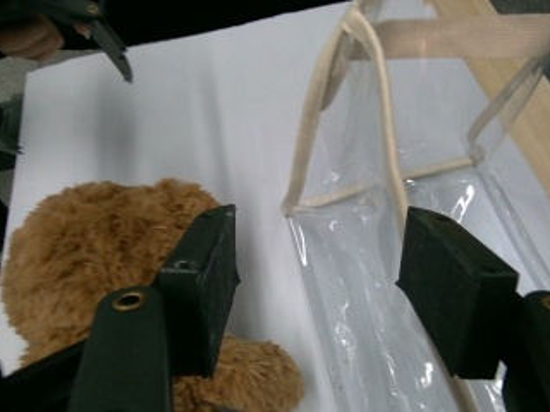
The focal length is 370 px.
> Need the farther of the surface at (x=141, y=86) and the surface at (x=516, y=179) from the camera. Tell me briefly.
The surface at (x=141, y=86), by depth.
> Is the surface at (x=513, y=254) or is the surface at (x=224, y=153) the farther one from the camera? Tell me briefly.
Probably the surface at (x=224, y=153).
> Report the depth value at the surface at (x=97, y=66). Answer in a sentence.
Its depth is about 45.6cm.
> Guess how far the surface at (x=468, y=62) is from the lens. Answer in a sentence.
I'd say 41.4cm.
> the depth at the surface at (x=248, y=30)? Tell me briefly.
About 46.6cm from the camera.
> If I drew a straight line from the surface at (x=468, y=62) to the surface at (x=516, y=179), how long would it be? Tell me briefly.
Best guess: 15.5cm.
